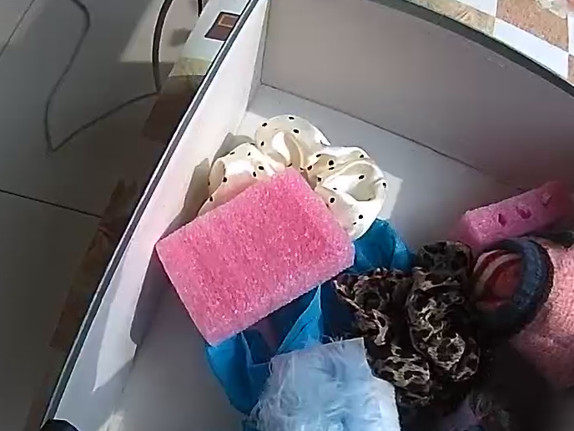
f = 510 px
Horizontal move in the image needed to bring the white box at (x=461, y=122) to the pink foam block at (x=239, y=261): left.
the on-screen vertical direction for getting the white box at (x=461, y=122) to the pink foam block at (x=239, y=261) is down
